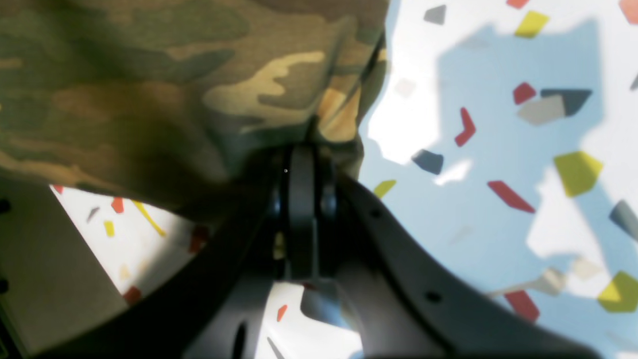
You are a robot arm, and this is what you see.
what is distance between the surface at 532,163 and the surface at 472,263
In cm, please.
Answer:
3.6 cm.
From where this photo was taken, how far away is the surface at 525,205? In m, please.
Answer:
0.097 m.
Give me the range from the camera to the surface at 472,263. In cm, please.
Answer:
10.3 cm.
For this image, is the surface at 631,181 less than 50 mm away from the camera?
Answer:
No.
